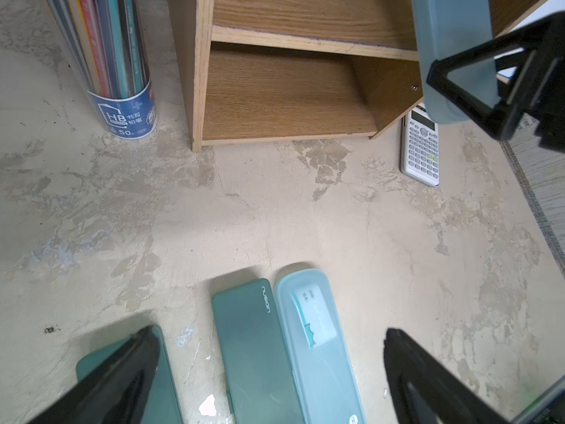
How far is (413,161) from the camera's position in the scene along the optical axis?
43.6 cm

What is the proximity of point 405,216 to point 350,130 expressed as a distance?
0.165 metres

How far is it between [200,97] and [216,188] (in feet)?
0.375

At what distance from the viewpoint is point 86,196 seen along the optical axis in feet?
0.842

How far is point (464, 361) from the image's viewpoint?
376 millimetres

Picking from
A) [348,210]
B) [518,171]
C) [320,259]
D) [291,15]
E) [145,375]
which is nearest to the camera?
[145,375]

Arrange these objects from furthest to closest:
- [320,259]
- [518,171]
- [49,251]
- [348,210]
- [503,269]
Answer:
[518,171] > [503,269] > [348,210] > [320,259] > [49,251]

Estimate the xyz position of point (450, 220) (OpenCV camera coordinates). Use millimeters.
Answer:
(310, 14, 450)

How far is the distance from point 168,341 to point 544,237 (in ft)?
2.488

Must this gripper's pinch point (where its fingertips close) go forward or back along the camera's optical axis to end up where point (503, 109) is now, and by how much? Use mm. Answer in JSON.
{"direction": "forward", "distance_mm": 65}

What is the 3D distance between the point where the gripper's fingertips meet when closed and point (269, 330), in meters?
0.182

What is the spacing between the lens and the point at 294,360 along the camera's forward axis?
26.9cm

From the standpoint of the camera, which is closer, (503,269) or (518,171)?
(503,269)

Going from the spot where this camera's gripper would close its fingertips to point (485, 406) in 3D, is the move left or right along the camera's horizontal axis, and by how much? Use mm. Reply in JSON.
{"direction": "right", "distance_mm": 55}

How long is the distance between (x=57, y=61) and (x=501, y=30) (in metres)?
0.518

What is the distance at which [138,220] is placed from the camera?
268mm

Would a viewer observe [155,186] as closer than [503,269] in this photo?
Yes

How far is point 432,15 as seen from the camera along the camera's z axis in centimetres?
19.8

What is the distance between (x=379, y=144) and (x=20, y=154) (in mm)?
506

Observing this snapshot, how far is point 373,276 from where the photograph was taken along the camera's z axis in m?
0.357

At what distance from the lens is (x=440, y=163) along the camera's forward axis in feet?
1.592

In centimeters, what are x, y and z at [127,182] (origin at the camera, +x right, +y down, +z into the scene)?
(-18.5, -3.3, 27.5)

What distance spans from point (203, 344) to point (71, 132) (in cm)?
27.7

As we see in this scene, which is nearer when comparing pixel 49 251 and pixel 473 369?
pixel 49 251

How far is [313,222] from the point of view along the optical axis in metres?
0.347

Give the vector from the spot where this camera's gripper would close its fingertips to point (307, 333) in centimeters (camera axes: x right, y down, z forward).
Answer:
(3.2, 8.5, 18.7)

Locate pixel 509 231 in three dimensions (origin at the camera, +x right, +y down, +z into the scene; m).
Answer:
(0.464, 0.036, 0.504)
